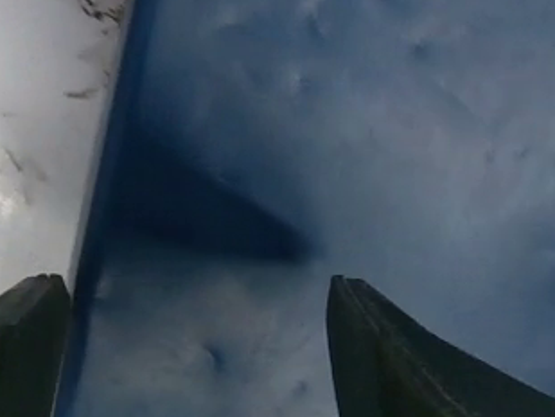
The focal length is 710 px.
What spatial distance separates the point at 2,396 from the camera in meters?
0.10

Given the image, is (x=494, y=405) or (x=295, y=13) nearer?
(x=494, y=405)

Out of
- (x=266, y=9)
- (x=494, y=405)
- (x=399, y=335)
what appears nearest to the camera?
(x=494, y=405)

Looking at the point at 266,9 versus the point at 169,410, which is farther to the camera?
the point at 169,410

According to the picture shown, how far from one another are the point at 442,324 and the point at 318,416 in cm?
3.7

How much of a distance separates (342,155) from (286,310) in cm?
3.7

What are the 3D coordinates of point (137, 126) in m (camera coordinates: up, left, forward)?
(0.016, 0.028, 0.138)

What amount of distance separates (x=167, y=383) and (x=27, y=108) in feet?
0.29

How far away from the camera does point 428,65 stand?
0.489 ft

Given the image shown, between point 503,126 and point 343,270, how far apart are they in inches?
1.86

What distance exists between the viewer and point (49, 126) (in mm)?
197

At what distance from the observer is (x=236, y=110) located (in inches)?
5.58

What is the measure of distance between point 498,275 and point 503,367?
1.00 inches

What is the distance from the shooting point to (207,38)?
0.14 metres

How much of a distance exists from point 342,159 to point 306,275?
27 mm

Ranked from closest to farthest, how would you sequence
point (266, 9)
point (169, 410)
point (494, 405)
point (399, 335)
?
point (494, 405) → point (399, 335) → point (266, 9) → point (169, 410)

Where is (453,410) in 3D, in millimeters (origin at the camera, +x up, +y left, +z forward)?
(-22, -19, 79)

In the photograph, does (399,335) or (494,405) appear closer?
(494,405)

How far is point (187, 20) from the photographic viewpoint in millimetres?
134

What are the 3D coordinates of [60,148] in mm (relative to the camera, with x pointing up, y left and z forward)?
(17, 63, 200)

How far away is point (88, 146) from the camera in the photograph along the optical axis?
0.20 meters

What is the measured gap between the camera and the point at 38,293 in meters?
0.13

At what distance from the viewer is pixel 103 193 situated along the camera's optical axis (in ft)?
0.47
